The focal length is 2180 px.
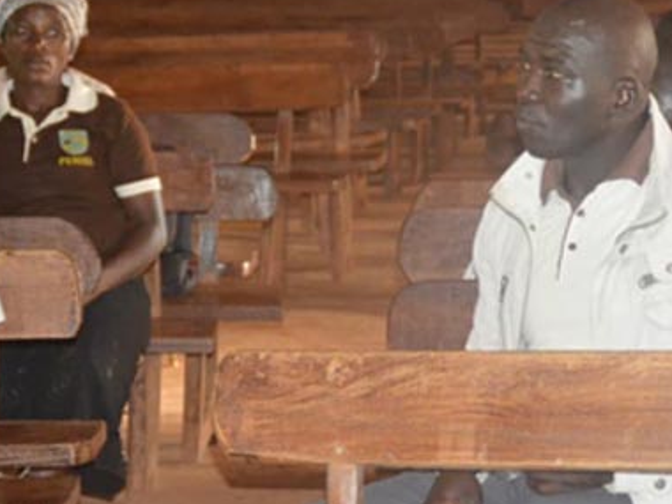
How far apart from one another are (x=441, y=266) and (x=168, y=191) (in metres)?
1.57

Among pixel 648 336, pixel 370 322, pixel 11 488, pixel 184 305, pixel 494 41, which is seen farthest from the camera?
pixel 494 41

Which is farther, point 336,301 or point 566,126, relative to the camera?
point 336,301

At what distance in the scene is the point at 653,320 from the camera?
3.11 m

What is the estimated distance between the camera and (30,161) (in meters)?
5.41

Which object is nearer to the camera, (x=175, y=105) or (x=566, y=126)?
(x=566, y=126)

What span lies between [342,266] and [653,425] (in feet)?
20.5

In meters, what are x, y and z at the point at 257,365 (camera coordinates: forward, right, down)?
(2.80, -0.10, 0.14)

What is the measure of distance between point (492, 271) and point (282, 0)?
958 cm

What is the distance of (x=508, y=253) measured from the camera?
332 cm

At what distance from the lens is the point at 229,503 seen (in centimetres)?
556

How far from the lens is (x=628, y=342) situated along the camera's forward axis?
312 cm

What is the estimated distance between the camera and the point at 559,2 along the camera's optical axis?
10.6 feet

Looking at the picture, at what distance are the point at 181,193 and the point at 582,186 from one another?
9.08 ft

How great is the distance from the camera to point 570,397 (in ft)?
9.04

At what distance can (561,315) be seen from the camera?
318cm

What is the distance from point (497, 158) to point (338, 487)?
453cm

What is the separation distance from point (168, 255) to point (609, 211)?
3.23 metres

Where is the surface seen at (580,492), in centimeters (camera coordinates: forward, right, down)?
(310, 35, 34)

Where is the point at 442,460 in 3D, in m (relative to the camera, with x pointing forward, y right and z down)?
(2.78, 0.14, 0.27)

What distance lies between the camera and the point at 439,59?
12396 mm

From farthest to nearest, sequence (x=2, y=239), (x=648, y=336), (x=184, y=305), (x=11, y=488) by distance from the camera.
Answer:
(x=184, y=305) → (x=2, y=239) → (x=11, y=488) → (x=648, y=336)

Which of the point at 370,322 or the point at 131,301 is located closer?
the point at 131,301
